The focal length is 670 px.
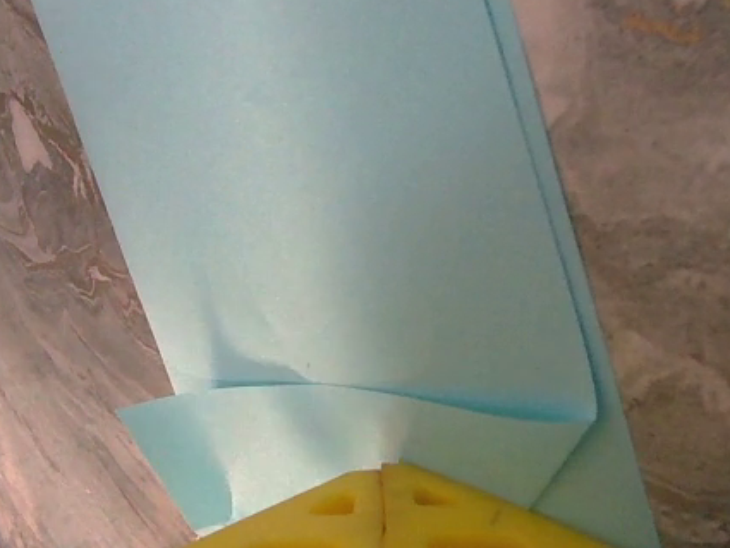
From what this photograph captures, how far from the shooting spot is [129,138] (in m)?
0.119

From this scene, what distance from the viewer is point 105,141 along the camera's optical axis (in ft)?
0.415

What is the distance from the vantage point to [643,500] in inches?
2.54

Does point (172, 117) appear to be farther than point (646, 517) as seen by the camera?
Yes

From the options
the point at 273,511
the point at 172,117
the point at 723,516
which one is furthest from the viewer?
the point at 172,117

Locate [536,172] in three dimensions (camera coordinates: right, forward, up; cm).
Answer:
(1.5, 6.0, 0.9)

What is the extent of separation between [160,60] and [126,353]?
0.083 meters

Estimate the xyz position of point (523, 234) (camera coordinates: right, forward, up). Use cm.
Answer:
(1.5, 6.4, 0.4)

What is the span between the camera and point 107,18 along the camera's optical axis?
0.109 meters

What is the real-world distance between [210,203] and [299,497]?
48mm

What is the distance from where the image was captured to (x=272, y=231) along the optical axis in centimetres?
9.6

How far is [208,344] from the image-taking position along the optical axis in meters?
0.125

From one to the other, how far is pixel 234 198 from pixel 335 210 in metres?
0.023

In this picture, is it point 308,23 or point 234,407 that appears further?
point 234,407

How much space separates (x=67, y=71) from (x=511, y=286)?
0.102m

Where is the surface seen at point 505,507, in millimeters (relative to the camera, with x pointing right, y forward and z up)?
(16, 78, -27)

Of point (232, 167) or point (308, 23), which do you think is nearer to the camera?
point (308, 23)

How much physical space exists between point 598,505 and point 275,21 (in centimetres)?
6.5

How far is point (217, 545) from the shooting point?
0.071 meters

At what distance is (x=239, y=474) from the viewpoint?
0.135 metres

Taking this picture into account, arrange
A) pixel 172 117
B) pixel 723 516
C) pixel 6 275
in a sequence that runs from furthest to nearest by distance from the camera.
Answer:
pixel 6 275
pixel 172 117
pixel 723 516

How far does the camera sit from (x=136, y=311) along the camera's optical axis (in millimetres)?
146

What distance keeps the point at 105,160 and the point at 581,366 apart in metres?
0.101
